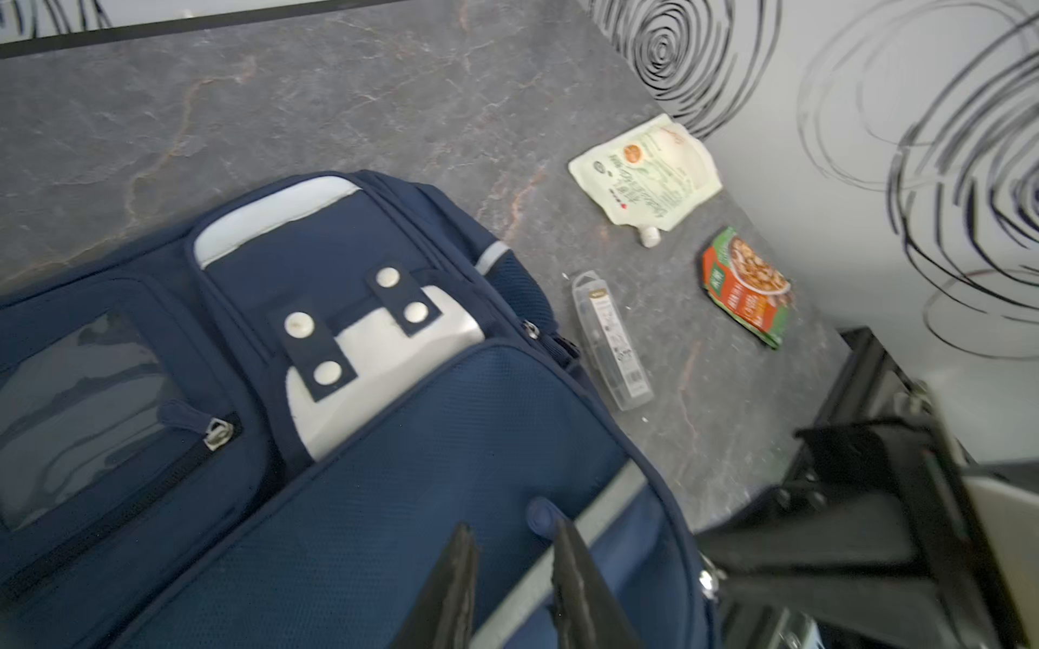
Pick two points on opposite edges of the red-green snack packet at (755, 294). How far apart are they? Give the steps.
Physical span ≈ 13.4 cm
Edges: (707, 249), (785, 323)
Apparent span = √((785 - 707)² + (323 - 249)²) = 108 px
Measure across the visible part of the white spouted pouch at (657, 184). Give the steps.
Physical span ≈ 13.6 cm
Edges: (617, 137), (685, 216)
Apparent span = √((685 - 617)² + (216 - 137)²) = 104 px
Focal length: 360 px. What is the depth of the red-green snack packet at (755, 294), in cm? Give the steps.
Distance from the camera = focal length · physical span / apparent span = 360 · 13.4 / 108 = 44.7 cm
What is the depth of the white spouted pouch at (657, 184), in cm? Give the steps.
Distance from the camera = focal length · physical span / apparent span = 360 · 13.6 / 104 = 47.1 cm
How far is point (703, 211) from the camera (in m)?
0.516
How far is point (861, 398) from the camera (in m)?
0.496
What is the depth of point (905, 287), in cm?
50.2
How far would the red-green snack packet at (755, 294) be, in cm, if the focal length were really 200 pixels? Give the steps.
Distance from the camera = focal length · physical span / apparent span = 200 · 13.4 / 108 = 24.8 cm
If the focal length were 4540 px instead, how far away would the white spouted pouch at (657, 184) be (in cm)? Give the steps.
Distance from the camera = focal length · physical span / apparent span = 4540 · 13.6 / 104 = 593.7 cm
